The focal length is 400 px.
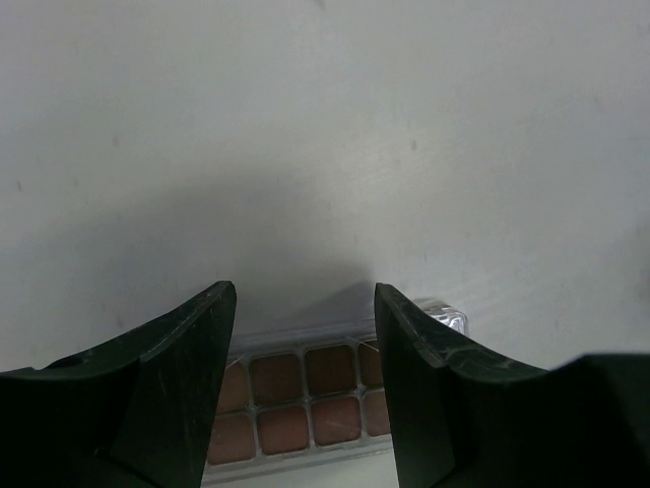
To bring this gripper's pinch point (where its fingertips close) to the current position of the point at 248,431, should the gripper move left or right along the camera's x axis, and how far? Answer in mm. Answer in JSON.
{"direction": "left", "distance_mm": 21}

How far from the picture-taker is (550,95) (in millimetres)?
158

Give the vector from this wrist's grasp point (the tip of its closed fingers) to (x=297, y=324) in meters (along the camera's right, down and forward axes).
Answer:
(-0.002, 0.013, 0.003)

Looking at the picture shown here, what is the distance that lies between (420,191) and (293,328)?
72mm

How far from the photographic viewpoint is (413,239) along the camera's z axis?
6.16 inches

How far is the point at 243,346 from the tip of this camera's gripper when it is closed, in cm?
3.1

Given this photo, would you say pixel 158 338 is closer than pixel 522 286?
Yes

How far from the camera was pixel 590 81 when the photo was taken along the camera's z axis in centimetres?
16.0

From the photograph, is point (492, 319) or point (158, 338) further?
point (492, 319)

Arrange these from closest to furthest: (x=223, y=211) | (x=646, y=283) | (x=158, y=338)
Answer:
1. (x=158, y=338)
2. (x=223, y=211)
3. (x=646, y=283)

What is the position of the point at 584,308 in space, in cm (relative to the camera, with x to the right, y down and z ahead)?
(11.4, 2.6, 16.8)

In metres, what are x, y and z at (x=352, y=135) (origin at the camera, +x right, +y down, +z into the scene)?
(0.013, -0.042, 0.150)

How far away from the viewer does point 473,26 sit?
15.2 centimetres

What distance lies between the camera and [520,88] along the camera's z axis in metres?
0.157

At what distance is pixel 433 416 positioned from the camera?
7.2cm

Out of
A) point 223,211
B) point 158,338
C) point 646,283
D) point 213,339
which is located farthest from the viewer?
point 646,283

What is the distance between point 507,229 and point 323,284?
7.8 centimetres

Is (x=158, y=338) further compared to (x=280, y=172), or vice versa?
(x=280, y=172)

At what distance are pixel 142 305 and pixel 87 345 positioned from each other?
0.026 meters

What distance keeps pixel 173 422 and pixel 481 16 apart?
173 millimetres

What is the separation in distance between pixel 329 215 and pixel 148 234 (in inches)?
2.60

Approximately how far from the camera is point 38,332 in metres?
0.143

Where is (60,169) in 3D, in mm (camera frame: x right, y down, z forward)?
(-91, -28, 139)

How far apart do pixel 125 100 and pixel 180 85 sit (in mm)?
20

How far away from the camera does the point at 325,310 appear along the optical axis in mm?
153

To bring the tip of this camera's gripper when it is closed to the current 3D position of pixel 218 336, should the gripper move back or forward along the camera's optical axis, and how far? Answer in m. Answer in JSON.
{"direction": "back", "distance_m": 0.022}

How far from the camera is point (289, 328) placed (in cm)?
15.2
